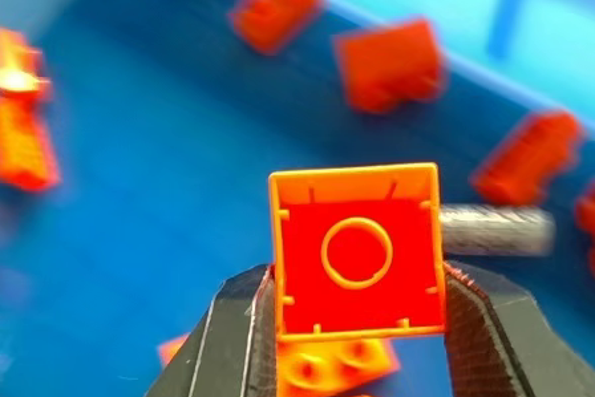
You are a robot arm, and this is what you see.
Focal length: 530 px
[INFO] the square orange brick physical width: 3.1 cm
[INFO] range to the square orange brick: 10.0 cm
